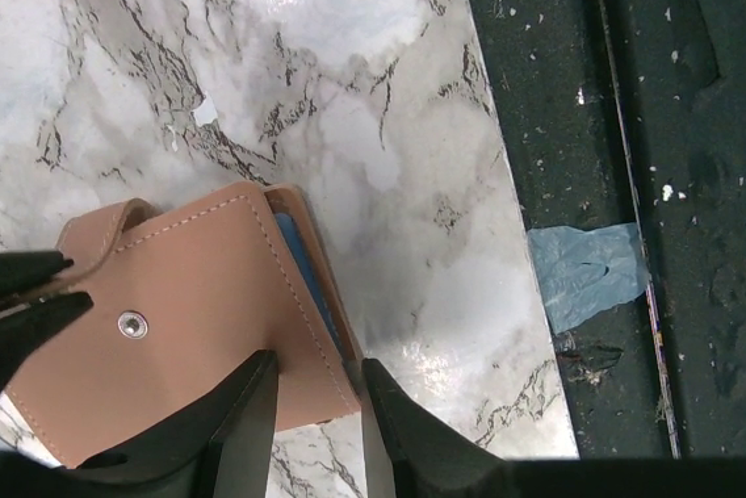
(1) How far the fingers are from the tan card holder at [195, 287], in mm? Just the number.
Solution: 41
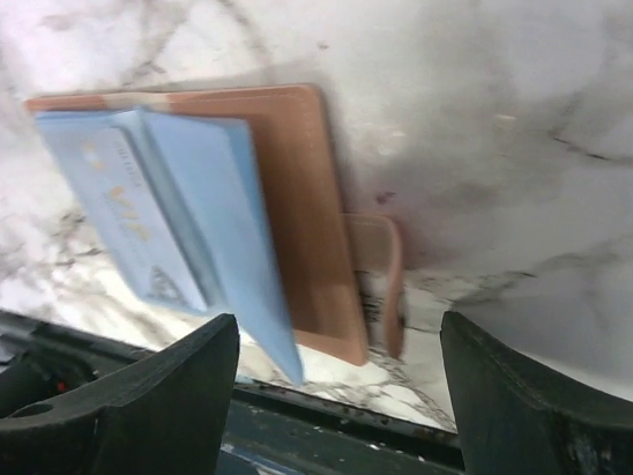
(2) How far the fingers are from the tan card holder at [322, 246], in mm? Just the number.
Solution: 27
